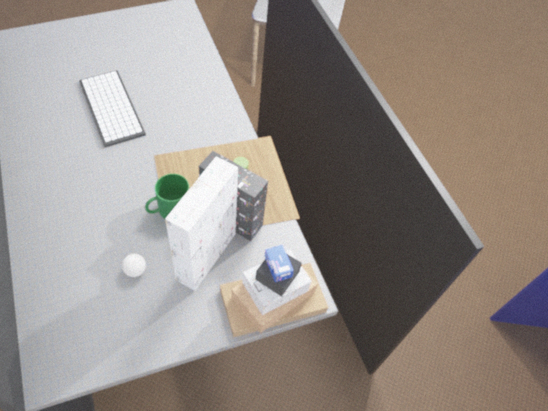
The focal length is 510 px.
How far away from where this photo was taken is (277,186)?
146.8 cm

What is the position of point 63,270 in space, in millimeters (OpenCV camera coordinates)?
(-536, 165, 1269)

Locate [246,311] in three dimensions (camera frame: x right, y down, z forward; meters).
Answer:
(-0.064, 0.248, 1.193)

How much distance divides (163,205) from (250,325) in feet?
1.260

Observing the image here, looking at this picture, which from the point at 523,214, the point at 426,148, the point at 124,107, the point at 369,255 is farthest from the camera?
the point at 426,148

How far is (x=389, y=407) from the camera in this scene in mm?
2033

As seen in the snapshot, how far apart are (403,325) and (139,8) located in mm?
1460

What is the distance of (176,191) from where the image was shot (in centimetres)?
140.7

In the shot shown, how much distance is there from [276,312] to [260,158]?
0.519 metres

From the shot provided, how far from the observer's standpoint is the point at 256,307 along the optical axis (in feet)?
3.861

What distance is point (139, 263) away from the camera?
1.243 metres

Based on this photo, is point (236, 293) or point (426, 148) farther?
point (426, 148)

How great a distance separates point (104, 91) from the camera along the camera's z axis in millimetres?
1602

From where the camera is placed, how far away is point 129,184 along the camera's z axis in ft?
4.698

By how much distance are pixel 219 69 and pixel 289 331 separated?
43.81 inches

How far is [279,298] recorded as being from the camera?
44.76 inches
